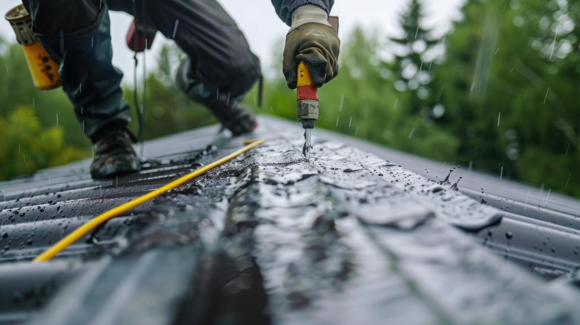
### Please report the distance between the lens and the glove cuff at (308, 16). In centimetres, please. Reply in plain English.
Looking through the camera, the glove cuff at (308, 16) is about 89.4 cm away.

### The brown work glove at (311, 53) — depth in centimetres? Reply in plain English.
The brown work glove at (311, 53) has a depth from the camera of 83.3 cm.

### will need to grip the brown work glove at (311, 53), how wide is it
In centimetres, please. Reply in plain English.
The estimated width of the brown work glove at (311, 53) is 13.4 cm.

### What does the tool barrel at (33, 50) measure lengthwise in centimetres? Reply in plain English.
The maximum extent of the tool barrel at (33, 50) is roughly 26.0 cm.

